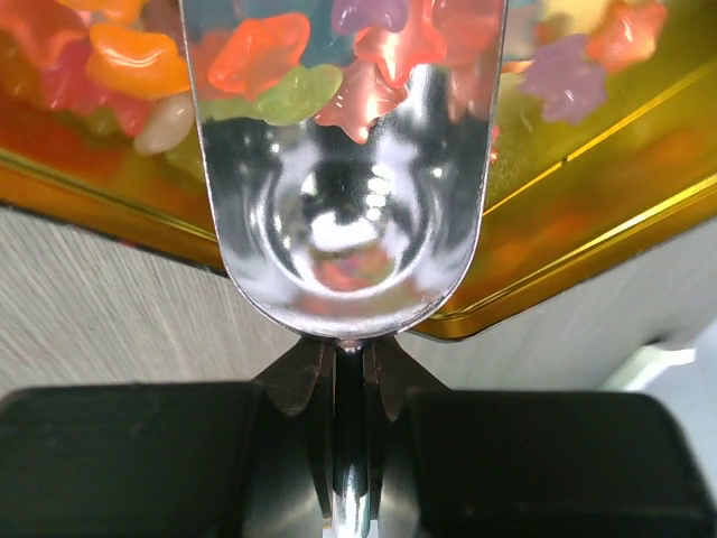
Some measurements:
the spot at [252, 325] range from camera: 22.1 cm
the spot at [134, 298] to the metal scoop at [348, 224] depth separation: 8.8 cm
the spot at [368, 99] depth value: 8.9 cm
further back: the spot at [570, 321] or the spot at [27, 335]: the spot at [570, 321]
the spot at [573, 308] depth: 32.2 cm
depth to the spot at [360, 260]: 9.8 cm
